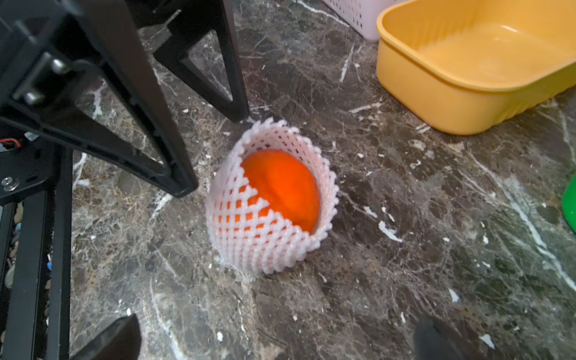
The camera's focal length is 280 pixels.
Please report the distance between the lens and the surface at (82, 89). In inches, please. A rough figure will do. approximately 4 inches
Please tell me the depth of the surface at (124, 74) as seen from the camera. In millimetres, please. approximately 93 millimetres
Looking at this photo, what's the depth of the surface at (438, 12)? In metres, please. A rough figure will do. approximately 0.34 metres
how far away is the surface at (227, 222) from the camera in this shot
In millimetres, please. approximately 167 millimetres
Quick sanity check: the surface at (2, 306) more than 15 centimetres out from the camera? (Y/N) Y
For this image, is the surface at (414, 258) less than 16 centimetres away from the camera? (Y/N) N
